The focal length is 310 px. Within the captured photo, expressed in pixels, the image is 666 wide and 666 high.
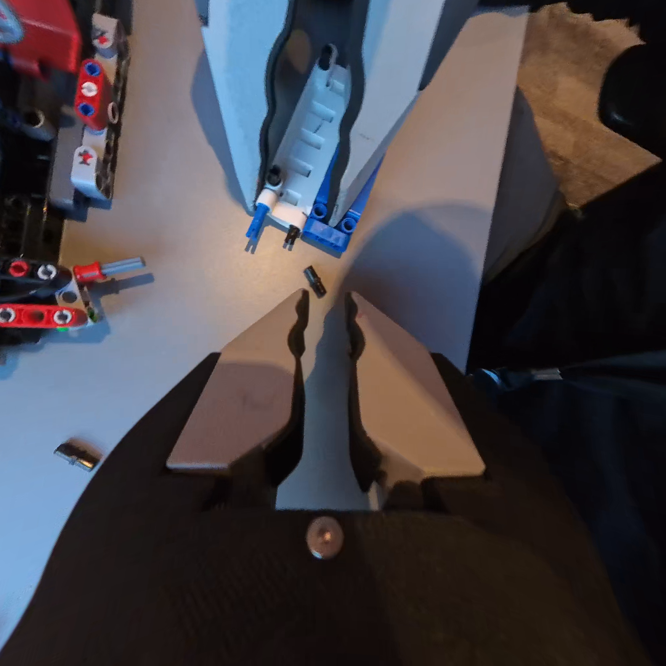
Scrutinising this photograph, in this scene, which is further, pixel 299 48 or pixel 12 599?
pixel 299 48

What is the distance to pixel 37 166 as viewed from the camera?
0.378ft

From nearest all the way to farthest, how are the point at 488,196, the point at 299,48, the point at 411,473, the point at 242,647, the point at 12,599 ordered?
the point at 242,647 < the point at 411,473 < the point at 12,599 < the point at 299,48 < the point at 488,196

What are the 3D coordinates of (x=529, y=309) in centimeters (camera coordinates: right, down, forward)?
(13.9, -1.7, 22.0)

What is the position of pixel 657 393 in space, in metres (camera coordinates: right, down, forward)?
(0.160, 0.029, 0.156)

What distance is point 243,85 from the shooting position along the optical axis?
105 mm

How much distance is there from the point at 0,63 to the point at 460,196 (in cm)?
20.8

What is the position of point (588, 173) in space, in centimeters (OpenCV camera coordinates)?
(93.1, -58.7, 112.0)

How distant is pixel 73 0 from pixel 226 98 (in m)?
0.09

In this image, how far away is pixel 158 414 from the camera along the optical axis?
0.246 feet

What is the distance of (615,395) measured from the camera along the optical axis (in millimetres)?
174

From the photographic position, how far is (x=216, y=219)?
0.14 m

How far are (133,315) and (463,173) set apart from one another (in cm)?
19.5

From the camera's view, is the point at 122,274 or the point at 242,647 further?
the point at 122,274

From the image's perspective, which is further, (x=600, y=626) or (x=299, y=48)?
(x=299, y=48)

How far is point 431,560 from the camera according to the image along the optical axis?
4.9 centimetres

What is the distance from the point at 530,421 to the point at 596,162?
1.43 metres

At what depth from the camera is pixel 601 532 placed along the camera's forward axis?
0.573ft

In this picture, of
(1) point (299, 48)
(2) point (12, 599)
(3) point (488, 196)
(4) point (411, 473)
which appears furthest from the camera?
(3) point (488, 196)

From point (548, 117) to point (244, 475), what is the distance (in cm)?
149.1

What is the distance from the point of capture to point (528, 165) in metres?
0.26

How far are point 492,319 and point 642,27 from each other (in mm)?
254

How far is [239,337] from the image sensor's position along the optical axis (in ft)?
0.33
